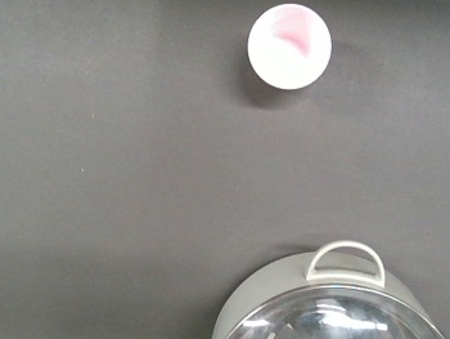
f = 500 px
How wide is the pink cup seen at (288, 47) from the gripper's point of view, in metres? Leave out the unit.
0.079
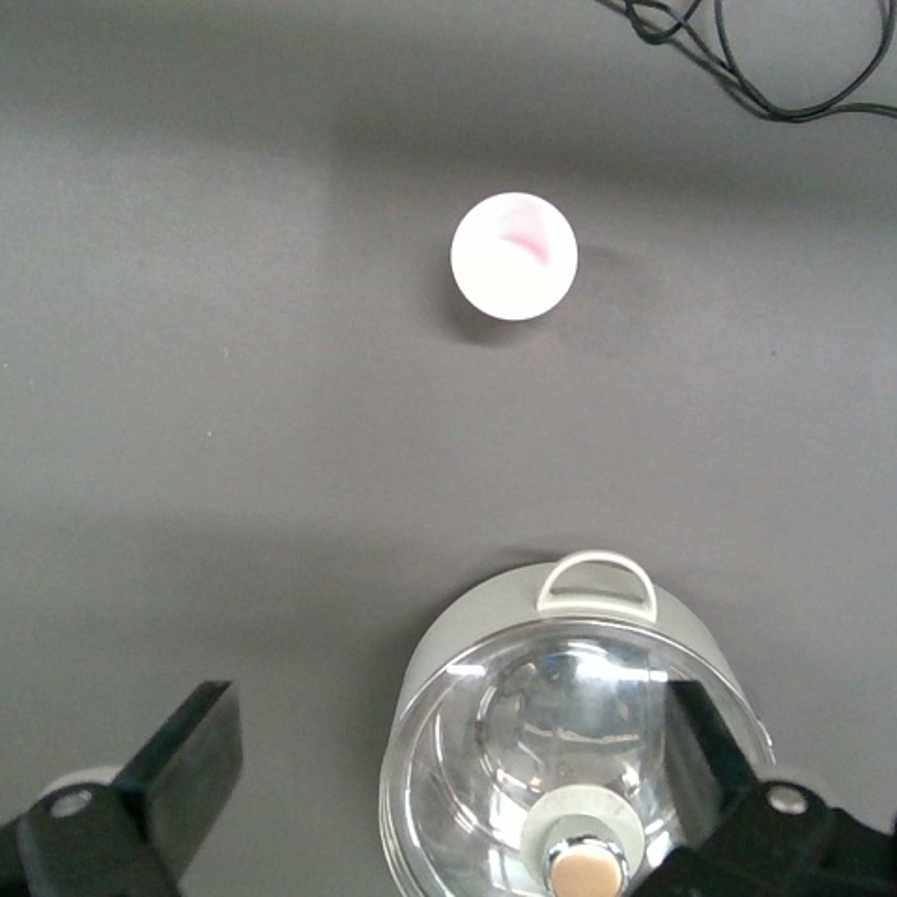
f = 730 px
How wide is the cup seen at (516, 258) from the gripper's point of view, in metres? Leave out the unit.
0.080
